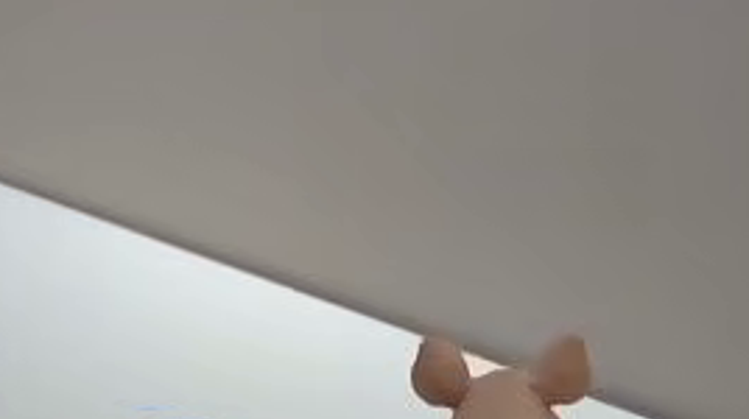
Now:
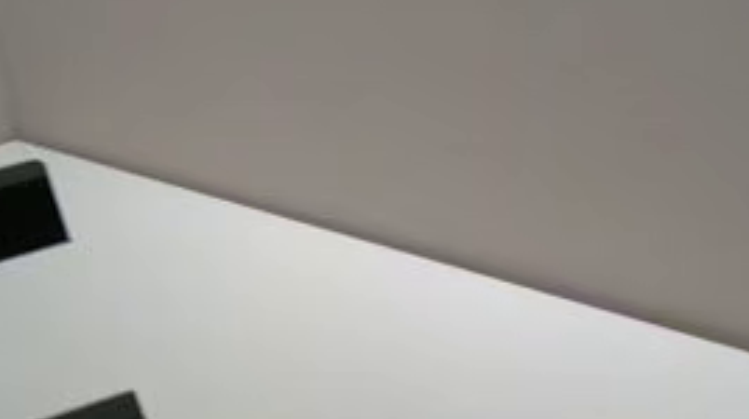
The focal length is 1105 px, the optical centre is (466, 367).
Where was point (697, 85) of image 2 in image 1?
[517, 122]
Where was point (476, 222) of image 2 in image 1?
[304, 236]
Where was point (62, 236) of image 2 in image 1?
out of view
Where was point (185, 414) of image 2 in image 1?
out of view
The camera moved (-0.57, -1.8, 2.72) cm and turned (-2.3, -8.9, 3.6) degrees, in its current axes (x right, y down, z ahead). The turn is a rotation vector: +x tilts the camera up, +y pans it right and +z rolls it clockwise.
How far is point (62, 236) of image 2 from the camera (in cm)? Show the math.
Match in image 1: out of view, so can't triangulate
Depth by eye ≈ 24.7 cm
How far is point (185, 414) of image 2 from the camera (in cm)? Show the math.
Match in image 1: out of view, so can't triangulate
Depth by eye ≈ 54.5 cm
